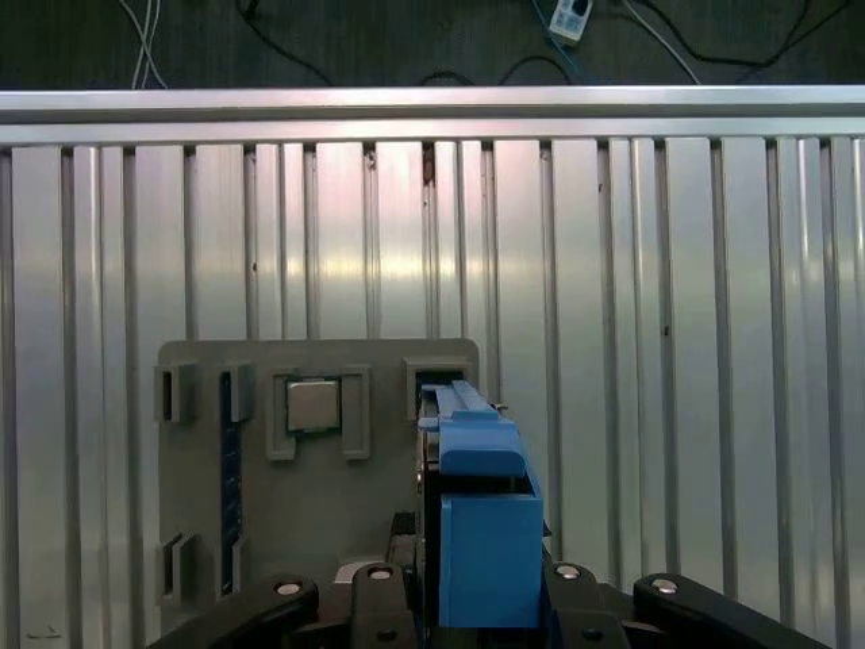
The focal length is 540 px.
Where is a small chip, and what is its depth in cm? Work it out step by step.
Pixel: (312, 403)
Edge pixels: (287, 405), (339, 405)
Size in pixels = 339 - 287 = 52 px
Actual size ~ 3.3 cm
Distance = focal length * actual size / size in pixels = 540 * 3.3 / 52 = 34.3 cm
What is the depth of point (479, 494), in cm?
11.2
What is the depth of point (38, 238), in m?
0.35
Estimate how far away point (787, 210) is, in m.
0.37
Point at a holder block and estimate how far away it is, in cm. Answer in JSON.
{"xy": [318, 514], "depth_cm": 34.7}
